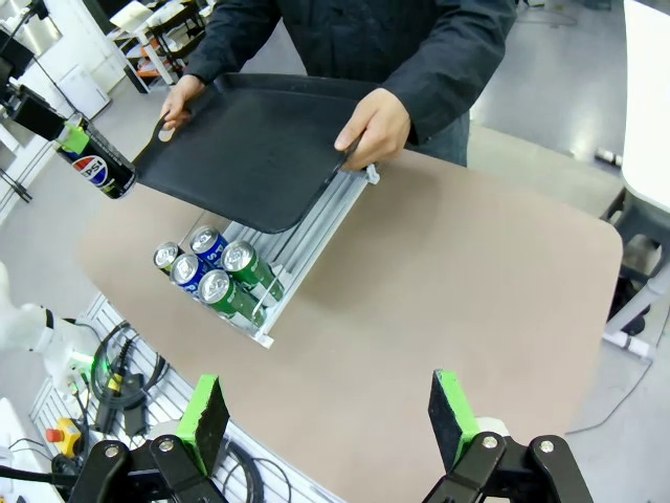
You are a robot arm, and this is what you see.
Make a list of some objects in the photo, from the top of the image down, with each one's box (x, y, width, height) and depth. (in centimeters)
- metal can rack: [179, 166, 201, 182]; 67.5 cm
- blue soda can: [189, 225, 39, 43]; 55.6 cm
- green soda can: [221, 240, 64, 66]; 52.6 cm
- blue soda can: [170, 254, 43, 44]; 54.2 cm
- green soda can: [198, 269, 68, 59]; 51.0 cm
- red emergency stop button: [46, 429, 18, 14]; 68.5 cm

